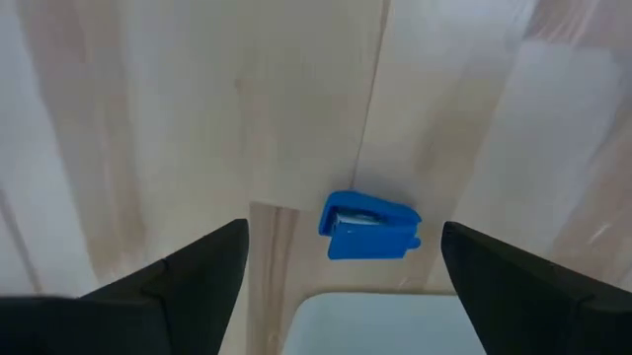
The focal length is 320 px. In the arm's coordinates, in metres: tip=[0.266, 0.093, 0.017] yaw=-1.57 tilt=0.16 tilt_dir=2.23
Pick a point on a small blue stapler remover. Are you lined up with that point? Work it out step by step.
Small blue stapler remover: pixel (369, 223)
Going straight down, the gripper lands at: (350, 223)
Offset right in the picture ≈ 0.007 m
Offset up in the picture ≈ -0.001 m
Picture right, in the arm's axes = (cos(yaw), sin(yaw)) = (cos(-1.57), sin(-1.57)) = (0.001, -1.000)
Picture up, in the arm's axes = (-sin(yaw), cos(yaw)) = (1.000, 0.001)
Move = offset right · picture right + offset up · picture up = 0.007 · (0.001, -1.000) + (-0.001) · (1.000, 0.001) = (-0.001, -0.007) m
New position = tip + move = (0.266, 0.093) + (-0.001, -0.007) = (0.265, 0.086) m
Length of the move = √((-0.001)² + (-0.007)²) = 0.007 m
Lined up (within 0.02 m)? 0.007 < 0.02, so yes
